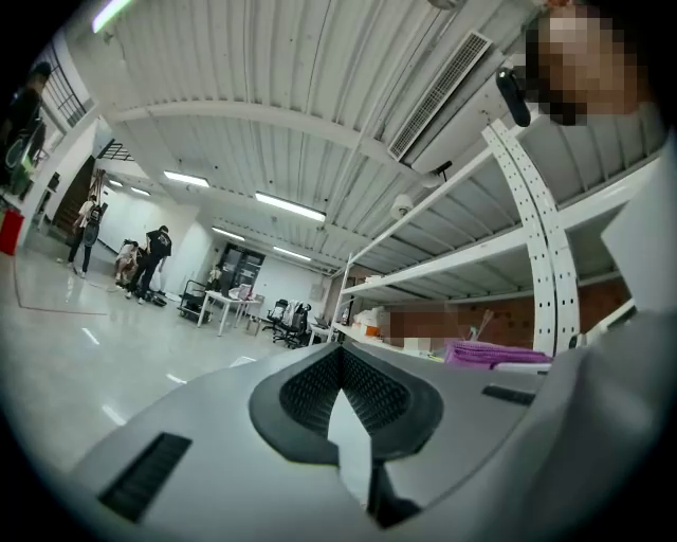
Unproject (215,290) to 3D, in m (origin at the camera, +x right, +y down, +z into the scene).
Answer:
(-2.701, 0.530, 2.962)

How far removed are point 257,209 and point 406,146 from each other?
318.6 cm

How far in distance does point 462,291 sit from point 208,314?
14.587 ft

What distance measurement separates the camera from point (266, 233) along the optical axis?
4.862 m

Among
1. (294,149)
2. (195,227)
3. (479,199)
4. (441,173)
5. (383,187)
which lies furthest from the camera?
(195,227)

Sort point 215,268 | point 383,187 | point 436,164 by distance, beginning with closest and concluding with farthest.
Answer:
1. point 436,164
2. point 383,187
3. point 215,268

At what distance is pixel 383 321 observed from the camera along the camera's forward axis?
1707mm

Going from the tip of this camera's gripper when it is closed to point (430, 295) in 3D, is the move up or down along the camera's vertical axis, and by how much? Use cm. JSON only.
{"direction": "down", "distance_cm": 19.3}

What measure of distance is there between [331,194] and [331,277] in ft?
10.645

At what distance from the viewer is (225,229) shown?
183.95 inches

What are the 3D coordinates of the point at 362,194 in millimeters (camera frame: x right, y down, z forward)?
(366, -1135, 2370)

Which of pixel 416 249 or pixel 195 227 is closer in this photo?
pixel 416 249

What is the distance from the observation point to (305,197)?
2754 mm

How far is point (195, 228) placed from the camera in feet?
12.503

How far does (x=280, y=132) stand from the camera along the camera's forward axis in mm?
1588

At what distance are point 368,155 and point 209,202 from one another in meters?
4.532

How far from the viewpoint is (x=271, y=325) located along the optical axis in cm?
502.2

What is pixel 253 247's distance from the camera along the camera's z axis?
17.235ft

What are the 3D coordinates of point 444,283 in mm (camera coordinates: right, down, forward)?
(627, 100, 844)

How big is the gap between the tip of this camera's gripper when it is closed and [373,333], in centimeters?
119.1

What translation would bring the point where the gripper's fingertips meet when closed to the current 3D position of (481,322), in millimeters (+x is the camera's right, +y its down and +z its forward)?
(964, 329, 731)

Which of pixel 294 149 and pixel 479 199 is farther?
pixel 294 149

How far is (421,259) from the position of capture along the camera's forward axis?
1.555m

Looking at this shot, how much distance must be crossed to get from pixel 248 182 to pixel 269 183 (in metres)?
0.485

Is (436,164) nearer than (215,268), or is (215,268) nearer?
(436,164)

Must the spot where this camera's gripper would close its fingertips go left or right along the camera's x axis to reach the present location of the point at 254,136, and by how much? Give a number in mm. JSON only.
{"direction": "left", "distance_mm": 1140}

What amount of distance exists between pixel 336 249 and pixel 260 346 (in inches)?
126.09
